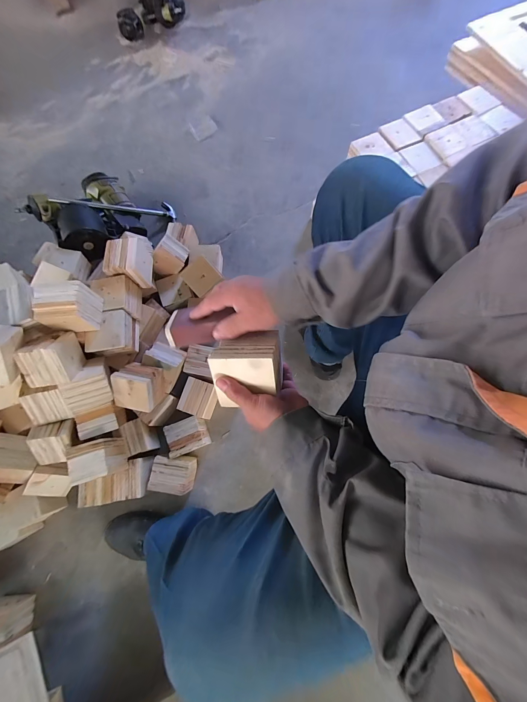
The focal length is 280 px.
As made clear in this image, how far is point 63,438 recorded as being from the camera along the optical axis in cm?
66.7

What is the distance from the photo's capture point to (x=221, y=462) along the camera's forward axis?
81.3 cm

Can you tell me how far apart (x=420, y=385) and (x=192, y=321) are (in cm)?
32.1

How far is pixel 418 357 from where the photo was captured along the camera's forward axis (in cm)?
23.9

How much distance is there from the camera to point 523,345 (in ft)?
0.621

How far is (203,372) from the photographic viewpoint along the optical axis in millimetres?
791

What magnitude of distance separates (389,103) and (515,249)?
1.421 m

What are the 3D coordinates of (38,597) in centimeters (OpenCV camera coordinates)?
(-62.0, 68.1, 78.0)

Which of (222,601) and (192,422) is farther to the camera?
(192,422)

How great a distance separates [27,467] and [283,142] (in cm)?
134.7

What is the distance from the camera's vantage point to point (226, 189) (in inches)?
41.78

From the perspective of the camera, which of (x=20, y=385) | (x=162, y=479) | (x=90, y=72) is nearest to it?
(x=20, y=385)

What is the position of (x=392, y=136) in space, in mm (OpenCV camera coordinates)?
(366, -607, 802)

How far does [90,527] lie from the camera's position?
0.827 metres

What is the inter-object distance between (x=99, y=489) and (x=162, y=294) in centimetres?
56.6

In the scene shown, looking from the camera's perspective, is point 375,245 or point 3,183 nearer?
point 375,245

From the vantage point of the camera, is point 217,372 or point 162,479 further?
point 162,479

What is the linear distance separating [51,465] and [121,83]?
1.558 meters

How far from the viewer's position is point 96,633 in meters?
0.748

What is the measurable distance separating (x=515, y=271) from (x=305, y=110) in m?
1.322

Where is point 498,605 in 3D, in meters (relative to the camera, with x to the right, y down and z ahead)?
(0.104, 0.113, 0.126)

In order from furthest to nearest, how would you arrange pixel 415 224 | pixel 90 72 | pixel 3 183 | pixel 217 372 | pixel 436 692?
pixel 90 72 → pixel 3 183 → pixel 217 372 → pixel 415 224 → pixel 436 692

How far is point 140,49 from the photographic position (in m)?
1.292
